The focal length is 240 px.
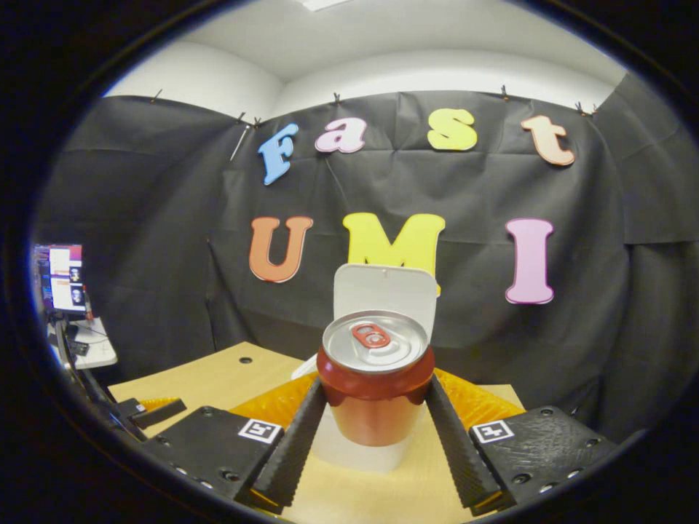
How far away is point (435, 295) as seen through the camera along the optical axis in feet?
1.250

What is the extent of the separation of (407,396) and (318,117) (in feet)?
4.007

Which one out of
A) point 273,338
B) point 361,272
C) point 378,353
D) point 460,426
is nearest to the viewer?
point 460,426

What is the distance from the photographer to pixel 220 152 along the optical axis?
0.953m

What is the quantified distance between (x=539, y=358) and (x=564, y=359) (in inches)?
4.49

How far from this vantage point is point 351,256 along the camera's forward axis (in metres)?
0.820

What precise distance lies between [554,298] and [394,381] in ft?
2.457

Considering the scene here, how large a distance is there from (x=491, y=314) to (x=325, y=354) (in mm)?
685

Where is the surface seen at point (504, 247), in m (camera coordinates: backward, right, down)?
(-0.606, 0.477, -0.055)

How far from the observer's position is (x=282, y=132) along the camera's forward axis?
0.978m

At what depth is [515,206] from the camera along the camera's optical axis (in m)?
0.591

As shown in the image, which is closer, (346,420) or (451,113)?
(346,420)

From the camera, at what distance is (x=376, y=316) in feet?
0.438

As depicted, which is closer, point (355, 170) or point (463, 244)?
point (463, 244)

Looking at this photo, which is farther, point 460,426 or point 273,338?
point 273,338

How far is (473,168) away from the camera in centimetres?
66.2

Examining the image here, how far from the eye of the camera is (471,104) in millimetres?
644

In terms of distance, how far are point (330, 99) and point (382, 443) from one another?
4.478ft

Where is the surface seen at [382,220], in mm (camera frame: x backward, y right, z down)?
(-781, 111, -161)

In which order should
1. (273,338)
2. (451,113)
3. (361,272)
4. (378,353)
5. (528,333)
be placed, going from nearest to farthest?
(378,353)
(361,272)
(528,333)
(451,113)
(273,338)

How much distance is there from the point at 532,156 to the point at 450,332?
775 mm

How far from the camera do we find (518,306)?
0.568 meters

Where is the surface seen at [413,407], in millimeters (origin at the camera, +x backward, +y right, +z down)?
(-106, 34, 97)
